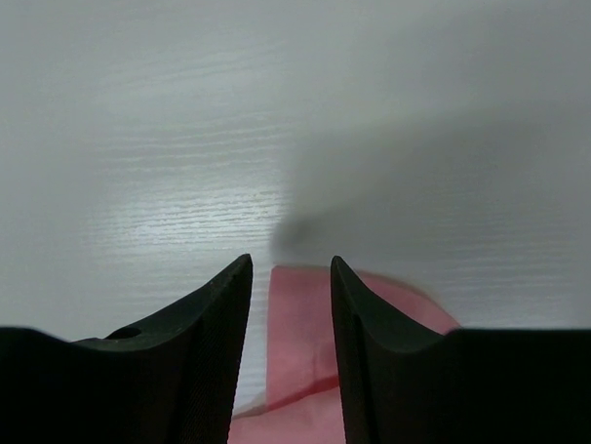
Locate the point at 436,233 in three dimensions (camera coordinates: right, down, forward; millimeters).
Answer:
(61, 5, 164)

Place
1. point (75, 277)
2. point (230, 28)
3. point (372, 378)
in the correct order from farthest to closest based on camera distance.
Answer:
1. point (75, 277)
2. point (230, 28)
3. point (372, 378)

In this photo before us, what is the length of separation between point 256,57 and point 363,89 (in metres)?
0.047

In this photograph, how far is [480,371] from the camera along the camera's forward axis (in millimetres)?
32

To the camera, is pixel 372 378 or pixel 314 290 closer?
pixel 372 378

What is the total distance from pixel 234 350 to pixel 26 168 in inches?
5.71

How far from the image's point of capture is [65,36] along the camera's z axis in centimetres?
17.0

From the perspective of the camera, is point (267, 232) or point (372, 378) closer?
point (372, 378)

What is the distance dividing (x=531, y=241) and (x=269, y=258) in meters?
0.114

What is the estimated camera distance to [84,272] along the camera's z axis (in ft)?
0.622

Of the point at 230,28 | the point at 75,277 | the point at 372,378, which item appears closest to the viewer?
the point at 372,378

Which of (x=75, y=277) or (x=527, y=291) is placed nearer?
(x=527, y=291)

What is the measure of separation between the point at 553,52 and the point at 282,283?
14.7 cm

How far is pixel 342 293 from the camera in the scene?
0.351ft

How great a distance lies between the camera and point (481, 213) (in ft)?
0.526

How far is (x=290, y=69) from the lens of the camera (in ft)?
0.526

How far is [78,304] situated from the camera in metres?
0.193

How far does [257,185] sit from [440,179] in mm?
79

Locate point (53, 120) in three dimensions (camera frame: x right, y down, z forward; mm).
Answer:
(-113, -47, 178)

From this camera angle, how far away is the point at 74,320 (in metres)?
0.195

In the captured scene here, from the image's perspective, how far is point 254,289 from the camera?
7.07 inches

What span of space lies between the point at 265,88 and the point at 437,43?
73 mm

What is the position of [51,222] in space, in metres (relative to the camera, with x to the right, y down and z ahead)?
(-0.119, 0.000, 0.187)
